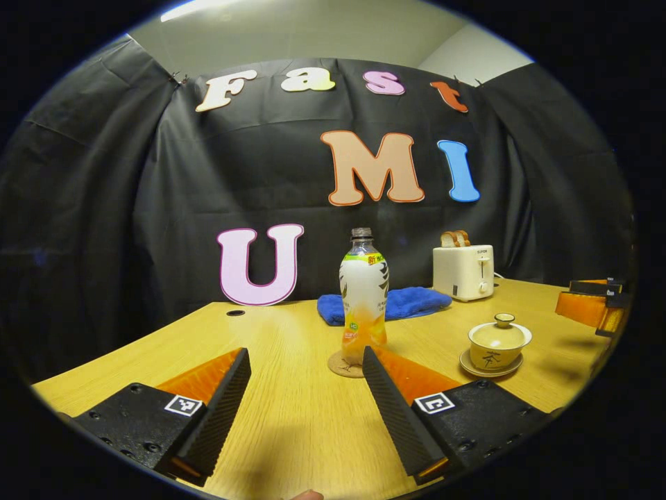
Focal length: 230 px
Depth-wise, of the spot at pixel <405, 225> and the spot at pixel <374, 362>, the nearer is the spot at pixel <374, 362>.
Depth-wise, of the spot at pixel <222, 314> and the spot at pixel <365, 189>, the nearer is the spot at pixel <222, 314>.
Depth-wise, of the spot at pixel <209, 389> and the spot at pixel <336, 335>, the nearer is the spot at pixel <209, 389>.
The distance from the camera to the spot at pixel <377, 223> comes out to 73.2 cm.
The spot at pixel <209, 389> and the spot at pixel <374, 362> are 9.4 cm apart.
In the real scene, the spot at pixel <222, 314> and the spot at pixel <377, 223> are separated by 58.3 cm, point to point.
